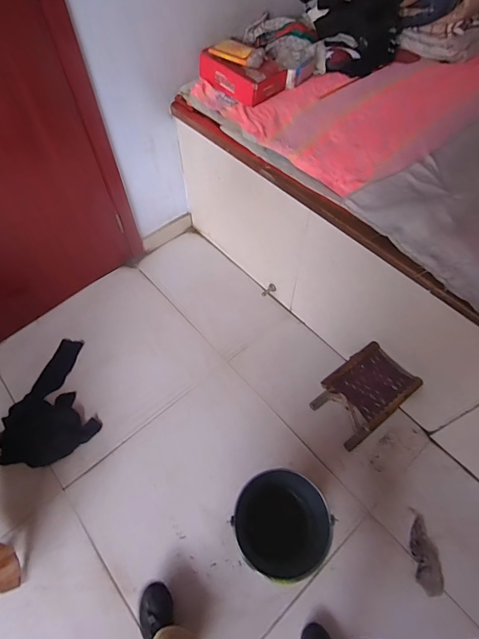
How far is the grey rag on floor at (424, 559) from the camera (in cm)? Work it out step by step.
Edges: (414, 510), (431, 597)
Physical size ~ 30.3 cm
Apparent size = sqrt((431 - 414)**2 + (597 - 510)**2) = 89 px
Focal length ~ 360 px
Distance from the camera = focal length * physical size / apparent size = 360 * 30.3 / 89 = 122.6 cm
